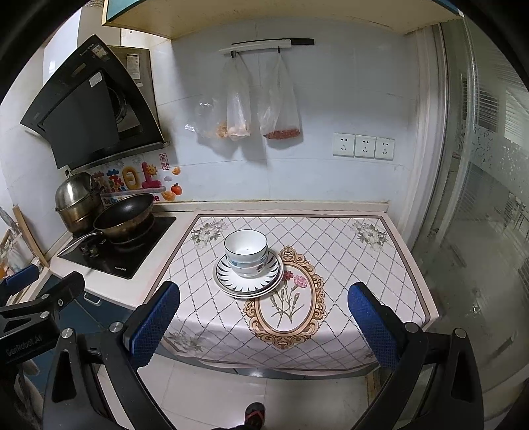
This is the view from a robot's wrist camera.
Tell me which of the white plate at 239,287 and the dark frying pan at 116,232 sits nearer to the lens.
The white plate is closer to the camera.
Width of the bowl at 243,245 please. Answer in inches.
4.5 inches wide.
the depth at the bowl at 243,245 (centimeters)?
The depth is 57.3 centimeters.
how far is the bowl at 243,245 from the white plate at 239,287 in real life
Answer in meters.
approx 0.117 meters
